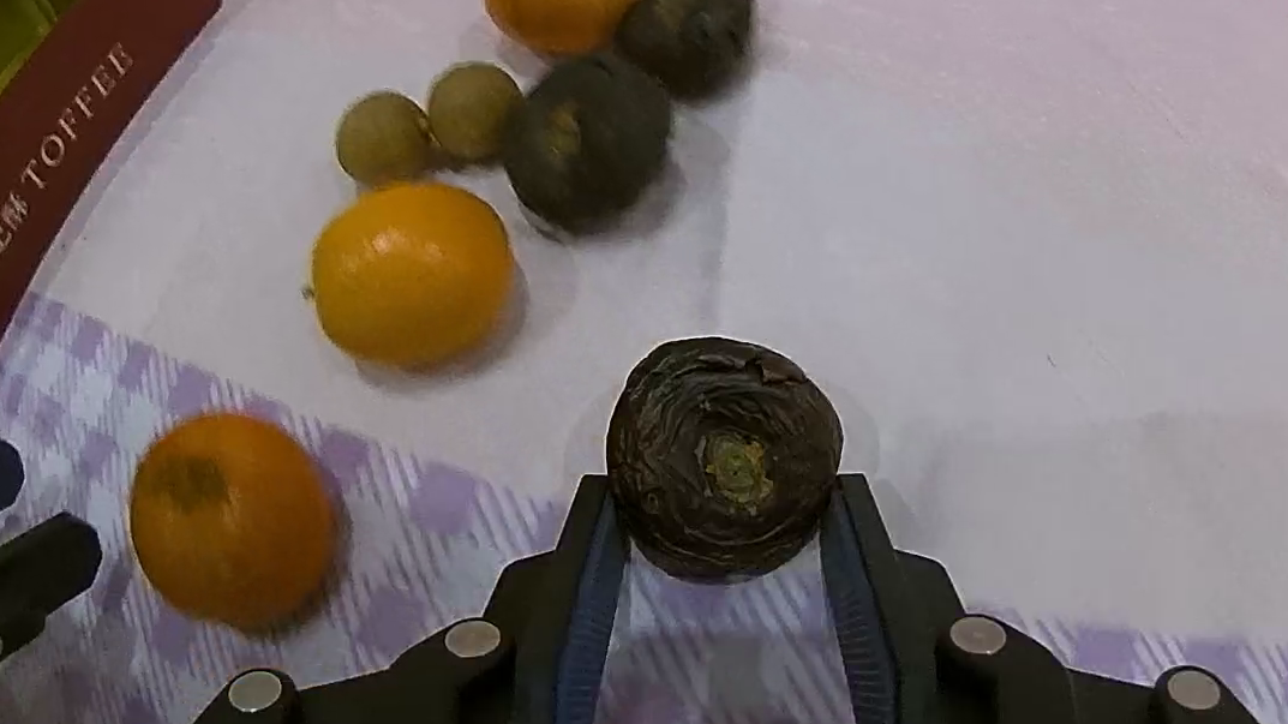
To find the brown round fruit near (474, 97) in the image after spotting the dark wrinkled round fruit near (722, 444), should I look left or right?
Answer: left
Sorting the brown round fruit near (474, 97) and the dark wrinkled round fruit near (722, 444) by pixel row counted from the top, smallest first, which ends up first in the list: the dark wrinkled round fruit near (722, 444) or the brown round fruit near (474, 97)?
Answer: the brown round fruit
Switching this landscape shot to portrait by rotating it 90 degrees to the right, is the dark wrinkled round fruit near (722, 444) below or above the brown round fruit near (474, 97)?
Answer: below
